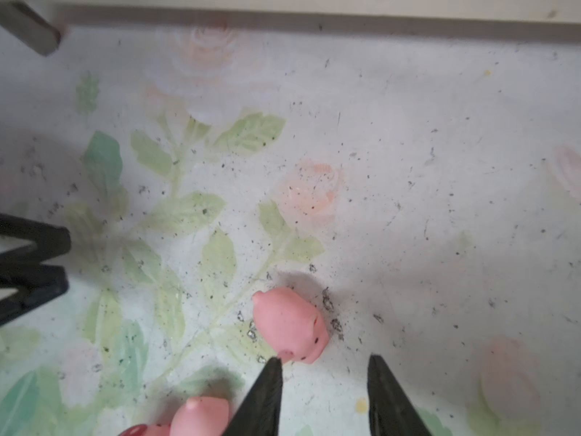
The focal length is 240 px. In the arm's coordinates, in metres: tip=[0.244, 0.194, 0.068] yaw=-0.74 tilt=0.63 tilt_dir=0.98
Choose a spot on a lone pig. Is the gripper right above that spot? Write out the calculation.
Lone pig: pixel (289, 324)
Going straight down, the gripper lands at: (332, 332)
Offset right in the picture ≈ -0.022 m
Offset up in the picture ≈ 0.008 m
Picture right, in the arm's axes = (cos(yaw), sin(yaw)) = (cos(-0.74), sin(-0.74)) = (0.738, -0.674)
Picture up, in the arm's axes = (-sin(yaw), cos(yaw)) = (0.674, 0.738)
Move = offset right * picture right + offset up * picture up = -0.022 * (0.738, -0.674) + 0.008 * (0.674, 0.738) = (-0.011, 0.021) m
Goal = tip + move = (0.244, 0.194) + (-0.011, 0.021) = (0.233, 0.215) m
Distance to move = sqrt((-0.011)^2 + 0.021^2) = 0.024 m
Lined up (within 0.02 m)? 0.024 >= 0.02, so no
